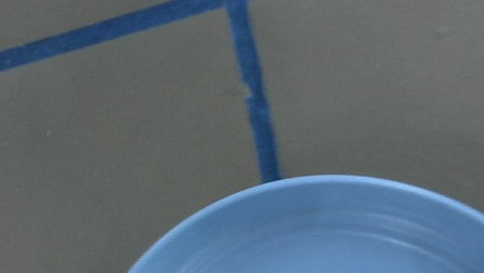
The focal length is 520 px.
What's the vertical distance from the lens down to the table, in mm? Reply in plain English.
It's 211 mm up.
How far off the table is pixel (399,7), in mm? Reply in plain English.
It's 0 mm up.
